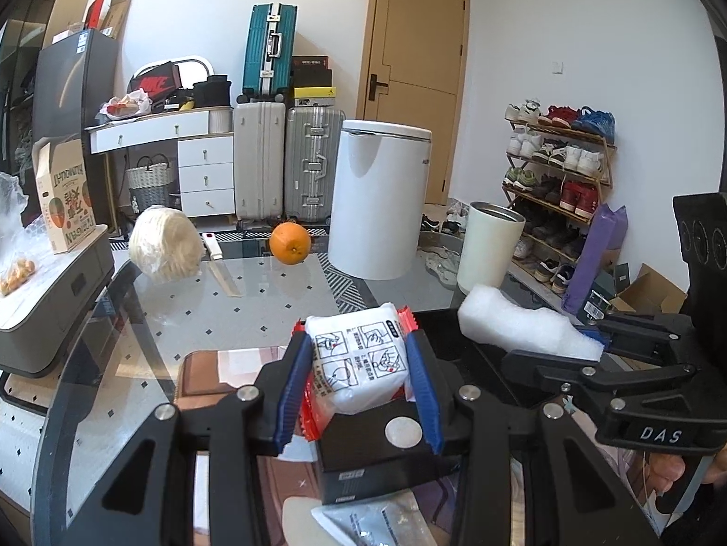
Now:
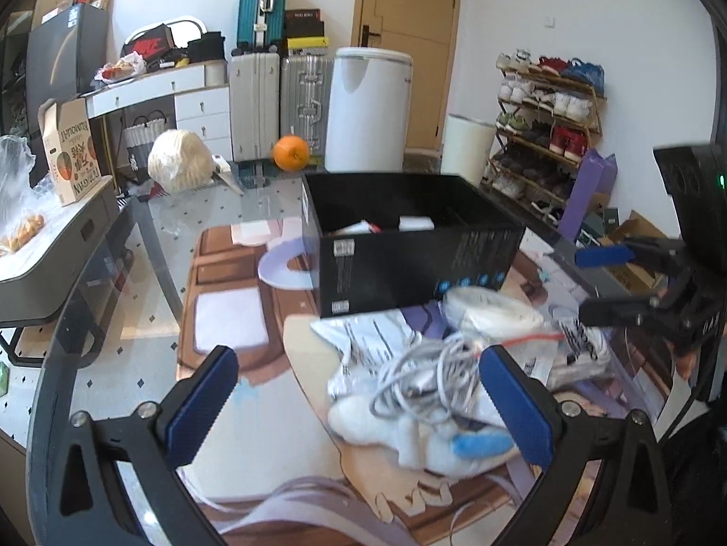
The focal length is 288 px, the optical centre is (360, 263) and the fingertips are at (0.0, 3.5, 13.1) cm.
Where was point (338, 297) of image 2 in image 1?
[343, 491]
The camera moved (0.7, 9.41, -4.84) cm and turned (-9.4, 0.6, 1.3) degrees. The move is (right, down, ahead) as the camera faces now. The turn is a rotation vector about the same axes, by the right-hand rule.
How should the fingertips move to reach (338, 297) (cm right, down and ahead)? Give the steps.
Same point in image 1: (343, 491)
Lens distortion: too large to triangulate
Depth by eye ≈ 20.3 cm
Right of the camera = (x - centre x) × depth / focal length = (338 - 360) × 20.3 / 288 = -1.6 cm
Down from the camera = (y - centre y) × depth / focal length = (297 - 263) × 20.3 / 288 = 2.4 cm
Offset = (right, down, depth) - fingertips = (-1.6, 2.4, 20.3) - (0.0, 3.5, 13.1) = (-1.6, -1.1, 7.2) cm
Would the fingertips close on that exact spot? no
